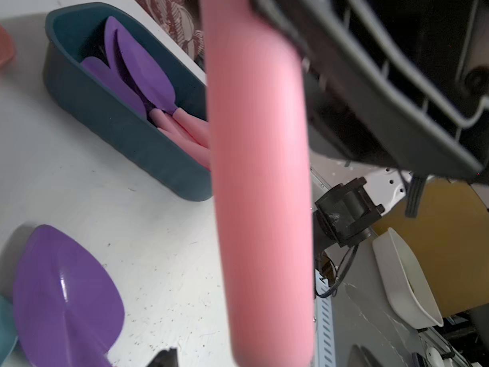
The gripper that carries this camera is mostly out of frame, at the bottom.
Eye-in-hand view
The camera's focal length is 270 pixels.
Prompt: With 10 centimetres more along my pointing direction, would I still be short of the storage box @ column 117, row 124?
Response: yes

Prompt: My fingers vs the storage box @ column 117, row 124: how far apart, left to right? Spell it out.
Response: left: fifteen centimetres

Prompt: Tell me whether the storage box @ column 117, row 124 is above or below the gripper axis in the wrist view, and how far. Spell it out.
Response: up: three centimetres

